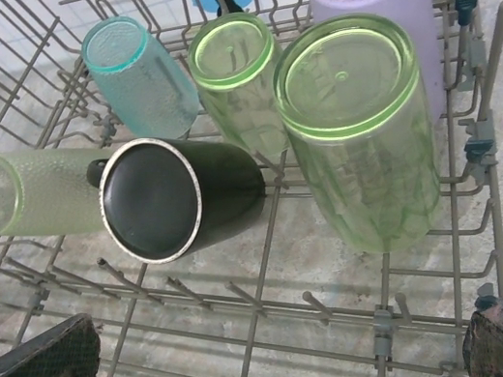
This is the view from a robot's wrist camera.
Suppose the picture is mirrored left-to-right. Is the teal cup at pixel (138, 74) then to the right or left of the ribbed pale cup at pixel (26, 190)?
left
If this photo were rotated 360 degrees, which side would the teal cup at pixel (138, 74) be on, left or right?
left
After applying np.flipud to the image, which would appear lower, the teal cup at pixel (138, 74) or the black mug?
the teal cup
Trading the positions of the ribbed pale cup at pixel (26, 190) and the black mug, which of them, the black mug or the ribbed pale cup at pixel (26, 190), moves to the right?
the ribbed pale cup
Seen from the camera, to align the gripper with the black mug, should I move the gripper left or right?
left
